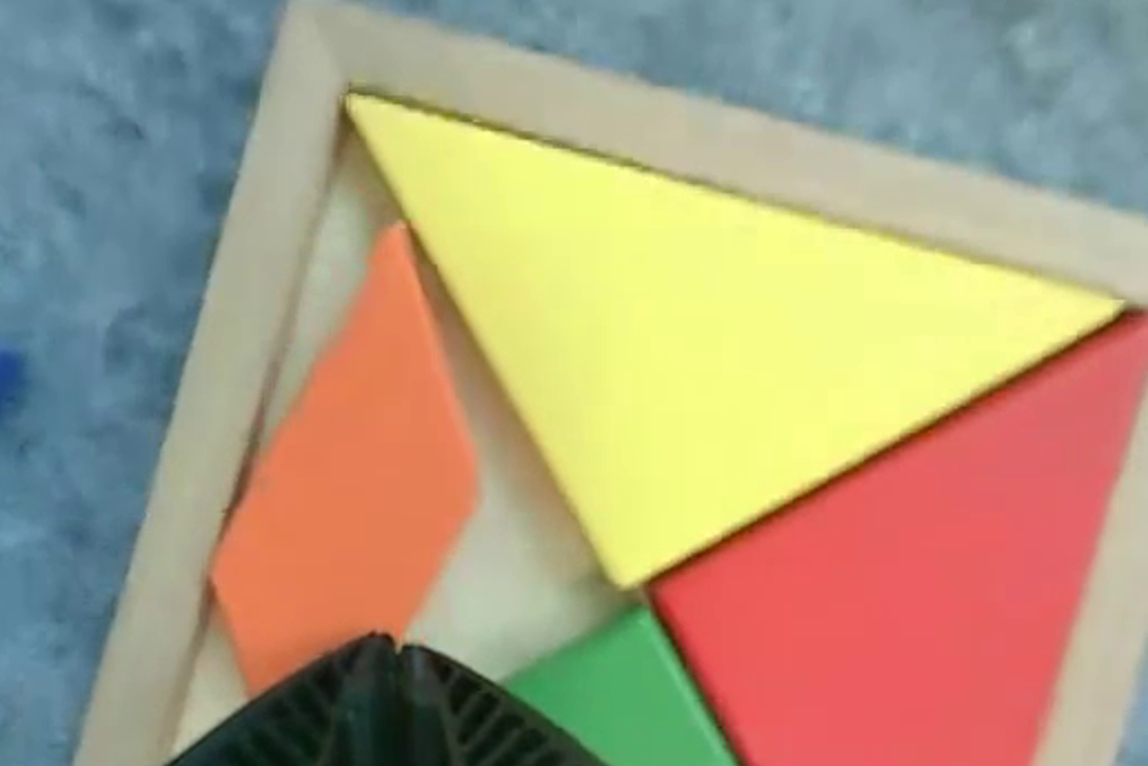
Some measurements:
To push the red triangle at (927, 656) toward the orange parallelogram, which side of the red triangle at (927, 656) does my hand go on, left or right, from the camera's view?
right

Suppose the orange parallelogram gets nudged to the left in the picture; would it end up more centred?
no

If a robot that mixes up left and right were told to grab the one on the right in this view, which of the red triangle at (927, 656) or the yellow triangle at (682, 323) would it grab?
the yellow triangle

